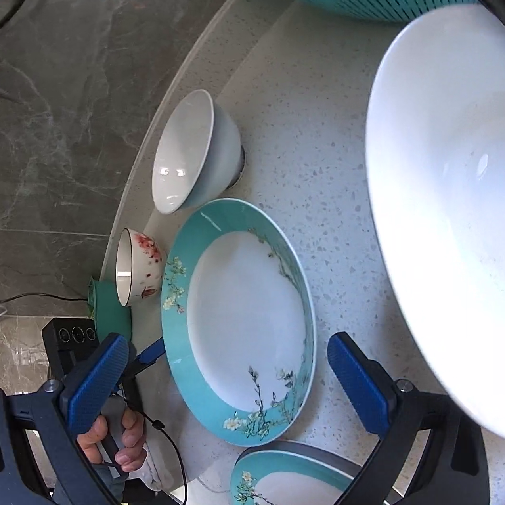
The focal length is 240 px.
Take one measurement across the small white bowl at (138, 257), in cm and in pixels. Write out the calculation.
Real size ≈ 9.9 cm
Opposite edges: (137, 301), (143, 233)
Size in the image = √((143 - 137)² + (301 - 233)²) = 68 px
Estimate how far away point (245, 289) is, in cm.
22.0
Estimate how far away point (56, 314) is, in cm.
67.9
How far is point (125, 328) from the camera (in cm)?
52.4
